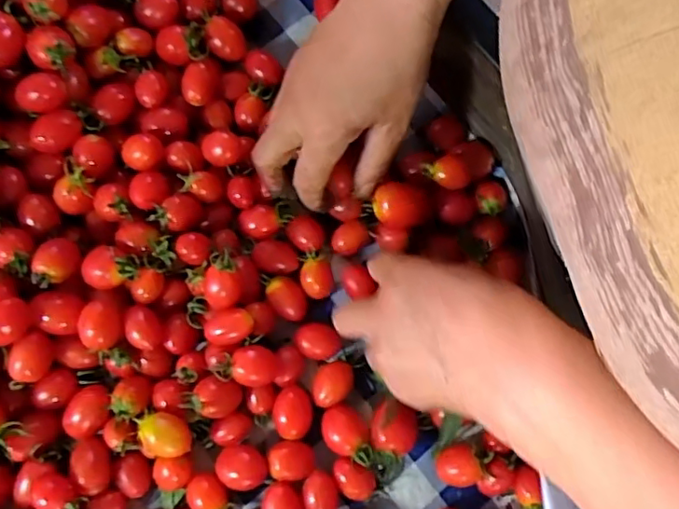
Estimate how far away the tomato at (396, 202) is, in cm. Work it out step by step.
Opposite edges: (372, 205), (428, 205)
True span ≈ 3.6 cm
Span in the image = 428 − 372 = 56 px
Focal length ≈ 590 px
Distance from the camera = focal length × true span ÷ span in the image = 590 × 3.6 ÷ 56 = 37.9 cm
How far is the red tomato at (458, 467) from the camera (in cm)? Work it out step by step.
Opposite edges: (435, 467), (482, 468)
True span ≈ 2.9 cm
Span in the image = √((482 − 435)² + (468 − 467)²) = 47 px
Distance from the camera = focal length × true span ÷ span in the image = 590 × 2.9 ÷ 47 = 36.4 cm
